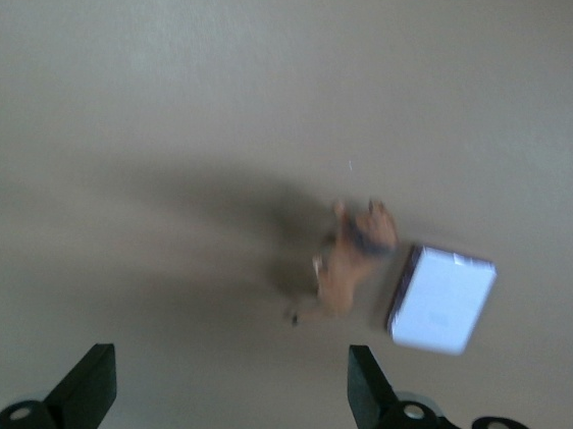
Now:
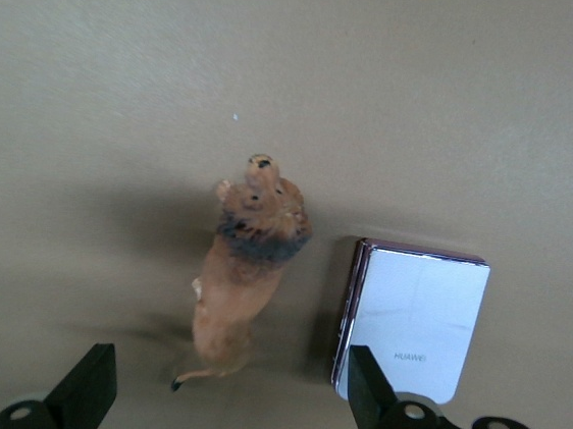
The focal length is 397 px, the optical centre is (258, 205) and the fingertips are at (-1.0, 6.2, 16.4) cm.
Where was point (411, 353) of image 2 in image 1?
[438, 318]
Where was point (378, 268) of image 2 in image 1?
[425, 266]
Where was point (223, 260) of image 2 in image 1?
[346, 252]
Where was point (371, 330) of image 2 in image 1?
[415, 302]
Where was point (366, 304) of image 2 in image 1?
[415, 286]
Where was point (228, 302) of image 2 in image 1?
[348, 275]
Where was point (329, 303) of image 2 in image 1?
[391, 281]
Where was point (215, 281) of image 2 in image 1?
[341, 263]
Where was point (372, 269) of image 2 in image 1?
[421, 267]
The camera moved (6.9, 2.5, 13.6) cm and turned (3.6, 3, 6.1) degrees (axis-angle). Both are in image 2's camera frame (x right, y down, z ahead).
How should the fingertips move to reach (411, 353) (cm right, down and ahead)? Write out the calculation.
In image 1: (438, 318)
Lens distortion: small
Corrected for the turn = (438, 318) rotated by (-3.6, -3, -6.1) degrees = (429, 324)
Parallax in y = 324 − 353 = -29 px
Pixels from centre = 324 − 205 = 119 px
Depth = (focal length × move down − pixels from centre × move ahead) ÷ parallax = (397 × 2.5 − 119 × 13.6) ÷ (-29) = (992.5 − 1618.4) ÷ (-29) = -625.9 ÷ (-29) = 21.6 cm
Right of the camera ≈ 8.5 cm
Down from the camera ≈ 8.2 cm
Offset = (right, down, depth) − fingertips = (8.5, 8.2, 21.6) − (-1.0, 6.2, 16.4) = (9.5, 2.0, 5.2) cm
Is that point where the fingertips would close? no
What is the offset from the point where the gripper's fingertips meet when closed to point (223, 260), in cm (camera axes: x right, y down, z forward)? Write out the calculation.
In image 1: (346, 252)
Lens distortion: small
Corrected for the turn = (346, 252) rotated by (-3.6, -3, -6.1) degrees = (331, 268)
Parallax in x = 331 − 223 = 108 px
Pixels from centre = 331 − 258 = 73 px
Depth = (focal length × move right − pixels from centre × move ahead) ÷ parallax = (397 × 6.9 − 73 × 13.6) ÷ 108 = (2739.3 − 992.8) ÷ 108 = 1746.5 ÷ 108 = 16.2 cm
Right of the camera = (x − centre x) × depth ÷ focal length = (223 − 258) × 16.2 ÷ 397 = -1.4 cm
Down from the camera = (y − centre y) × depth ÷ focal length = (260 − 205) × 16.2 ÷ 397 = 2.2 cm
Offset = (right, down, depth) − fingertips = (-1.4, 2.2, 16.2) − (-1.0, 6.2, 16.4) = (-0.4, -4.0, -0.2) cm
Is that point where the fingertips would close? no
